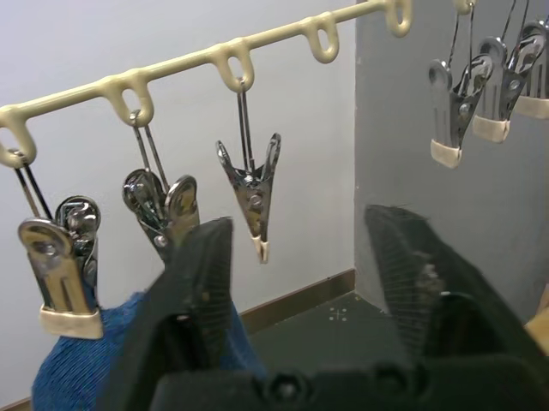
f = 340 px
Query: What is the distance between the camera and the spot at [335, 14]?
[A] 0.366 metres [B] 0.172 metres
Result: [B] 0.172 metres
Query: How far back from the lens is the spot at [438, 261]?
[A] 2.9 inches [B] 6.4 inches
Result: [A] 2.9 inches
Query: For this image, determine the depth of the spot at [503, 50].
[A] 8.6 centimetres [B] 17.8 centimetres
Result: [B] 17.8 centimetres
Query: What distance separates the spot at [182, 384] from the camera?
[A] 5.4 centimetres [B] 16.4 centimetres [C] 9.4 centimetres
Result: [A] 5.4 centimetres
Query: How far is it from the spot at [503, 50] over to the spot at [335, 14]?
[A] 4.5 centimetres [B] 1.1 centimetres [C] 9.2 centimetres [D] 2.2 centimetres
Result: [C] 9.2 centimetres
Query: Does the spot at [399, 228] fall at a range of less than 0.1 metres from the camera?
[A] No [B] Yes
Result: [B] Yes
